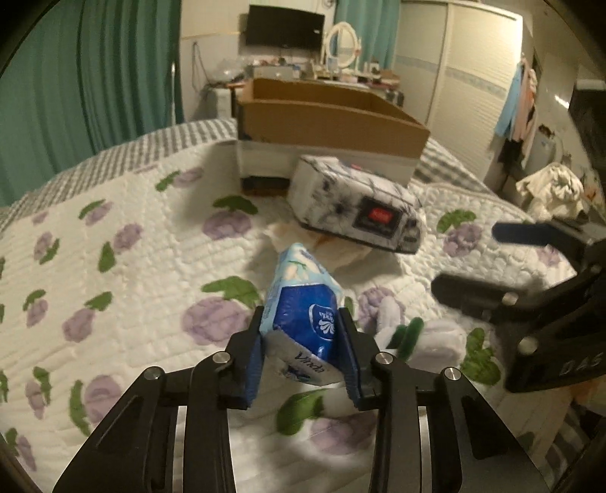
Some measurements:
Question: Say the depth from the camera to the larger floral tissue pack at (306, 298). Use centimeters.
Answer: 10.6 cm

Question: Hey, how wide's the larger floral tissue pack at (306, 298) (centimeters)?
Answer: 3.5 cm

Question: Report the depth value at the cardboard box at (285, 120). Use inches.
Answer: 7.6 in

